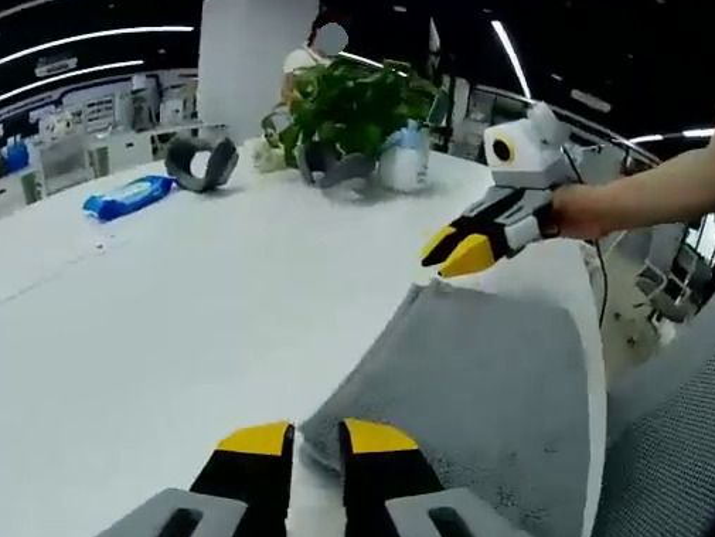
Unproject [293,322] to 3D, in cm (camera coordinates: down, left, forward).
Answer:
(4.4, 5.2, 24.1)

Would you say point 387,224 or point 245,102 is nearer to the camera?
point 387,224

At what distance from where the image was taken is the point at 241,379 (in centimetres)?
18.2

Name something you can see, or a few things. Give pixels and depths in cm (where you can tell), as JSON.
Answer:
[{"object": "blue packet", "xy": [129, 197], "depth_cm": 41.0}, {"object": "grey towel", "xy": [487, 380]}, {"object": "potted plant", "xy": [353, 111], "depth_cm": 54.3}, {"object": "grey mesh chair", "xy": [684, 465]}, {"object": "white cup", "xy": [407, 160], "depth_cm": 59.2}, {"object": "white table", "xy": [140, 309], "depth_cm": 21.9}]

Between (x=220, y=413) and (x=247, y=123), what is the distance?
3.305 m

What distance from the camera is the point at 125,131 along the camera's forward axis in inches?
86.16

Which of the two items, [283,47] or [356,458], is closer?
[356,458]

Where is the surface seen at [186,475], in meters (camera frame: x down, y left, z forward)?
(0.112, 0.090, 0.114)

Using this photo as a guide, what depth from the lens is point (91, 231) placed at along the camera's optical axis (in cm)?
33.8

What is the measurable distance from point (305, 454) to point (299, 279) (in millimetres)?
182

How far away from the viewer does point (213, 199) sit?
48.5 cm

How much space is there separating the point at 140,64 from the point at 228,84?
327.5 centimetres

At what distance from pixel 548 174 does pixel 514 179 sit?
0.041m

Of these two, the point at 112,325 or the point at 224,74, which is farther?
the point at 224,74

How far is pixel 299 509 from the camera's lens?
113mm

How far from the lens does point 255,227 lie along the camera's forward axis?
1.286 ft

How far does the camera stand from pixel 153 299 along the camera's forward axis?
0.767 ft

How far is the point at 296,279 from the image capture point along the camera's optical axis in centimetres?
29.5
